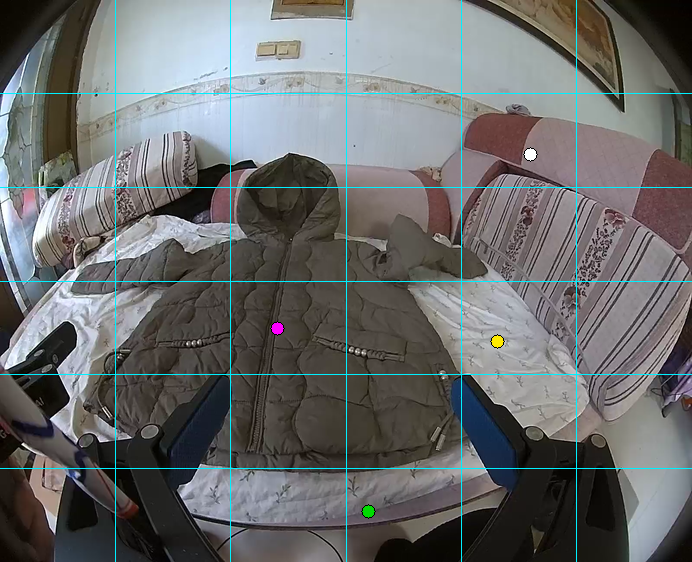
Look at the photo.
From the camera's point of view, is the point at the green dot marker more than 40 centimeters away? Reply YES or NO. NO
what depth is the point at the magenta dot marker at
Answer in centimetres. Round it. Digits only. 42
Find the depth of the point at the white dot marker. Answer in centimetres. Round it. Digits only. 56
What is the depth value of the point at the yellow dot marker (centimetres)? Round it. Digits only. 47
